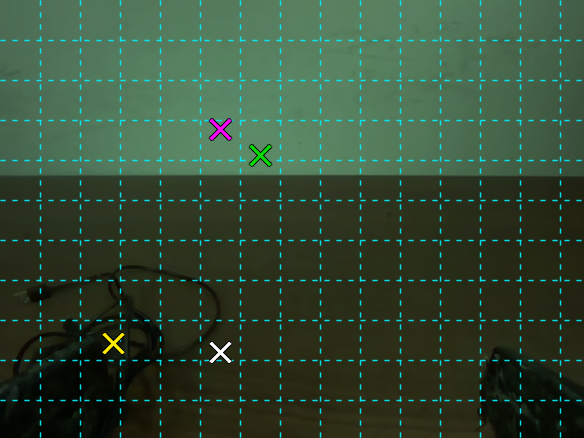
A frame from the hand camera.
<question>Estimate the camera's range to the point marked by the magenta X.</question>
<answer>61.9 cm</answer>
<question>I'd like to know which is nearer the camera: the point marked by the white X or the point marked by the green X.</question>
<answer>The point marked by the white X</answer>
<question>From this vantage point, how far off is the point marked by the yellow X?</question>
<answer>33.8 cm</answer>
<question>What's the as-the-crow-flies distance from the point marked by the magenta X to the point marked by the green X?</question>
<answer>7.4 cm</answer>
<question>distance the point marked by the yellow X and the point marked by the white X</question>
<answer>9.5 cm</answer>
